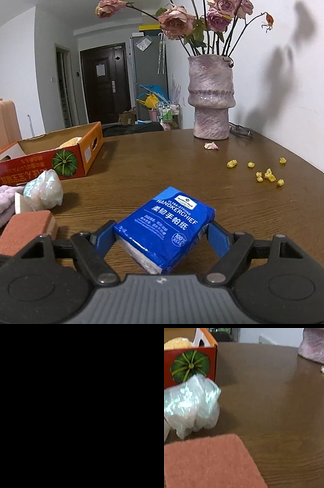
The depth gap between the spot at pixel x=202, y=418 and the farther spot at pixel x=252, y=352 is 308 millimeters.
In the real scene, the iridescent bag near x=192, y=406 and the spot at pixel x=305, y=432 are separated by 144 millimeters, point to point.
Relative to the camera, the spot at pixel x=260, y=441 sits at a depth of 225 millimeters.
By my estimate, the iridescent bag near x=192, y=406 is 190 millimeters from the camera.
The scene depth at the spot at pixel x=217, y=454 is 153 millimeters.
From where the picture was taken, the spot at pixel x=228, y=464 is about 146 millimeters away.
